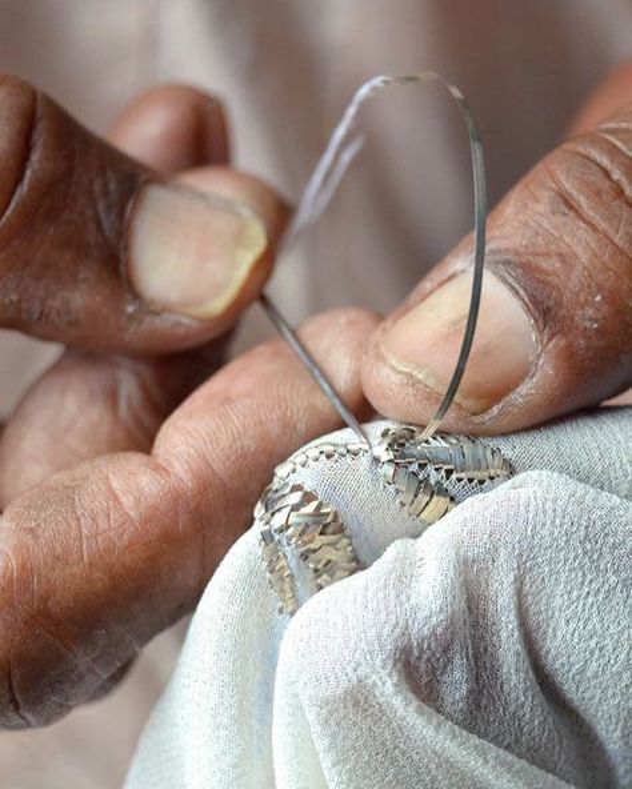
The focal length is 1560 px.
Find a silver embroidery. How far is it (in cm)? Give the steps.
Pixel: (322, 524)
Edges: (263, 553), (487, 444)
Size in pixels = sqrt((487 - 263)^2 + (553 - 444)^2) = 249 px
Real size: about 2.6 cm
Depth = focal length * real size / size in pixels = 1560 * 2.6 / 249 = 16.3 cm
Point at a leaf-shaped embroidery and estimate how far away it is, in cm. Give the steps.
Pixel: (303, 537)
Edges: (279, 485), (322, 588)
Size in pixels = sqrt((322 - 279)^2 + (588 - 485)^2) = 112 px
Real size: about 1.1 cm
Depth = focal length * real size / size in pixels = 1560 * 1.1 / 112 = 15.3 cm
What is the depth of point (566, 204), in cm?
17.6
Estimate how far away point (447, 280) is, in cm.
18.0
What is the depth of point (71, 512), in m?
0.179
